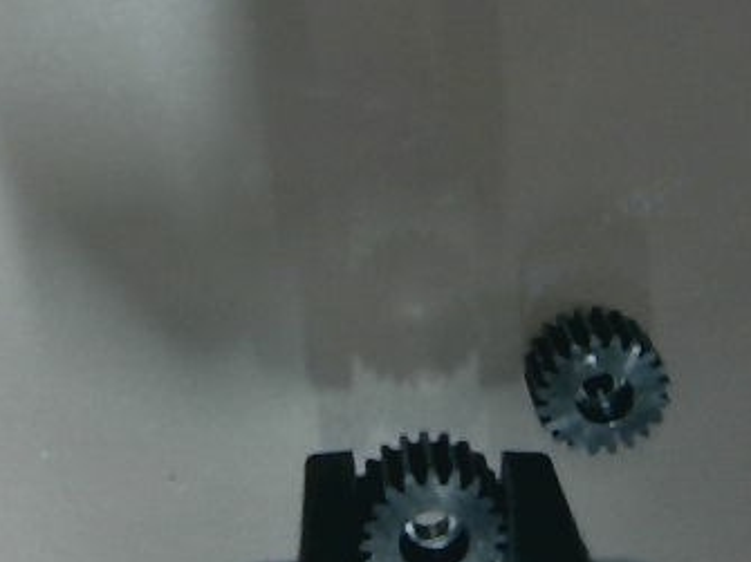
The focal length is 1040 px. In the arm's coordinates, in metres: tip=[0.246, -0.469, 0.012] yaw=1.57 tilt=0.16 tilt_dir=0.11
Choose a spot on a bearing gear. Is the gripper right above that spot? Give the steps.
Bearing gear: at (597, 381)
Going straight down, the gripper lands at: (427, 517)
Error right in the picture ≈ 0.029 m
Error up in the picture ≈ 0.015 m
Picture right, in the arm's axes = (cos(yaw), sin(yaw)) = (cos(1.57), sin(1.57)) = (0.001, 1.000)
Picture up, in the arm's axes = (-sin(yaw), cos(yaw)) = (-1.000, 0.001)
Move = error right × picture right + error up × picture up = 0.029 × (0.001, 1.000) + 0.015 × (-1.000, 0.001) = (-0.015, 0.029) m
Goal = tip + move = (0.246, -0.469) + (-0.015, 0.029) = (0.231, -0.440) m
Length of the move = √((-0.015)² + 0.029²) = 0.033 m
Lined up (within 0.02 m)? 0.033 ≥ 0.02, so no
